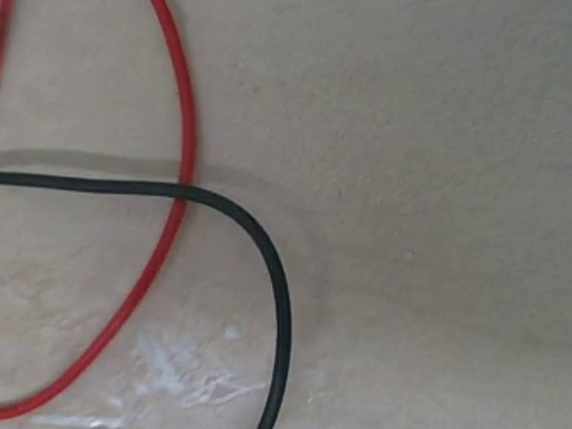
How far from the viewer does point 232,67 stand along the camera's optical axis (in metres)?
0.15

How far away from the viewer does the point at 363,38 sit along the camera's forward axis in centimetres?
14.9

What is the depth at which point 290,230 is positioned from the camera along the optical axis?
0.15 m

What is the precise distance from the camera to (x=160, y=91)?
6.15 inches

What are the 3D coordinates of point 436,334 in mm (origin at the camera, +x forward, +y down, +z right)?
(147, 26, 32)

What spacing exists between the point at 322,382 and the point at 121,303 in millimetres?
51

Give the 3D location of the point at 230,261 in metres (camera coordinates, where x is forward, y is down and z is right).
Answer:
(0.154, 0.011, -0.013)

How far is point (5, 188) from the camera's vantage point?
6.39 inches

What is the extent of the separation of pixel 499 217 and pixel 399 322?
3.0 cm

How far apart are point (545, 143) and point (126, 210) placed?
91 mm

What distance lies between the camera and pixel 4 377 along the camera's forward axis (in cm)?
16.3

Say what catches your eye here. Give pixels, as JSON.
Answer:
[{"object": "crossed red cable", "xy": [188, 120]}]

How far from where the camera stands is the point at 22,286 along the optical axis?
0.16 meters

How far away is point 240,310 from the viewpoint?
0.15 meters

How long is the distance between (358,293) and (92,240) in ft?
0.21
